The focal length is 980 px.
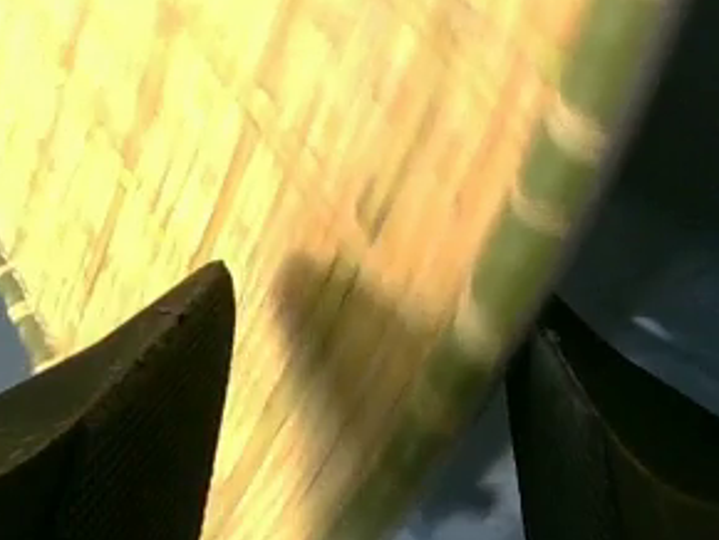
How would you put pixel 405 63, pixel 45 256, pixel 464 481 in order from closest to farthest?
pixel 405 63 < pixel 464 481 < pixel 45 256

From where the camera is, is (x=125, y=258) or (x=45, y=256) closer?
(x=125, y=258)

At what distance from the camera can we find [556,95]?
13.0 centimetres

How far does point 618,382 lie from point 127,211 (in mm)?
124

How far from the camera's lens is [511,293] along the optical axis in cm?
13.0

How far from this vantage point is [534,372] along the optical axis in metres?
0.11

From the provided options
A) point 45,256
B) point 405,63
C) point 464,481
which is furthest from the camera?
point 45,256

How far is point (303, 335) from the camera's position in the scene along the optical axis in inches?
6.28

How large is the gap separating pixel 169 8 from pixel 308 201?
0.160ft

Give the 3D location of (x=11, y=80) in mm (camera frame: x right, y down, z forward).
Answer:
(-79, -43, 220)

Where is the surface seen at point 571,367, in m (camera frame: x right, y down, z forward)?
(0.022, 0.010, 0.101)

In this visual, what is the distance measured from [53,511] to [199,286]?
0.195ft

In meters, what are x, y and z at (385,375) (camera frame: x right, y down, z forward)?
(0.004, 0.015, 0.148)

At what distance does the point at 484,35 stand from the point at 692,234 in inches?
1.71

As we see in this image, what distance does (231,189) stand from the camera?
172 mm

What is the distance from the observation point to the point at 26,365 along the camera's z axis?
10.15 inches

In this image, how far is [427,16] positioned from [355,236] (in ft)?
0.12

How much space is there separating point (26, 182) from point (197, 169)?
63 mm

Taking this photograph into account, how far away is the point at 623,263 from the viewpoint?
0.495 feet

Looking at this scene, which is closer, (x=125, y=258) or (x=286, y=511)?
(x=286, y=511)

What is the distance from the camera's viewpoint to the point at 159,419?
0.11 m

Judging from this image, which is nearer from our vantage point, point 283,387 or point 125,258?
point 283,387

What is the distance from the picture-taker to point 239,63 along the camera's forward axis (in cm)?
16.6
